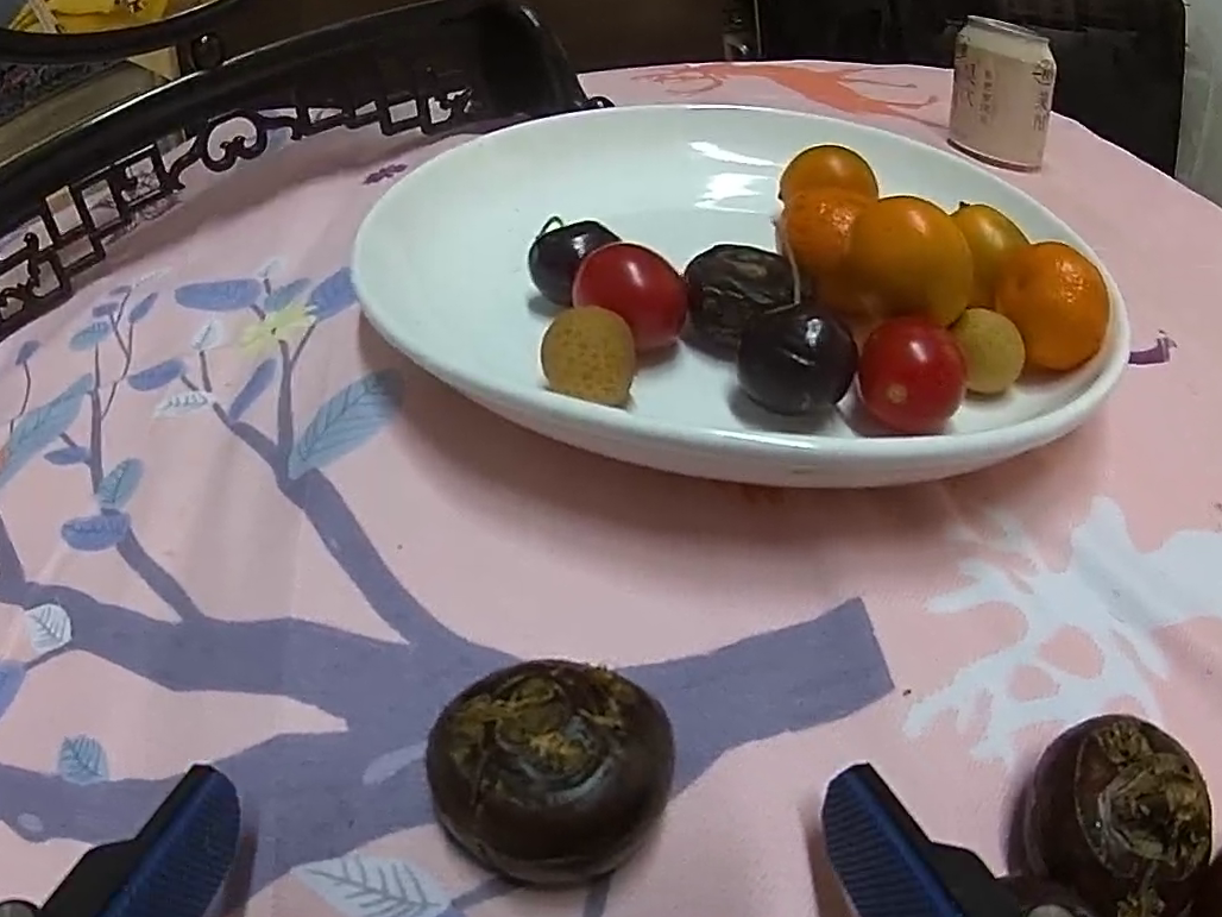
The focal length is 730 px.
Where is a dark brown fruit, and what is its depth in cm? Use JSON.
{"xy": [550, 760], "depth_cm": 11.0}
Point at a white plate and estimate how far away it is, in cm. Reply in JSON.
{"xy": [682, 180], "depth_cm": 28.4}
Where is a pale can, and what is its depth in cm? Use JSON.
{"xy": [1006, 67], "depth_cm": 27.6}
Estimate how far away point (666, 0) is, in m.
0.842
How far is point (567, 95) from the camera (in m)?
0.355
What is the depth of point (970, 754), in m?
0.121
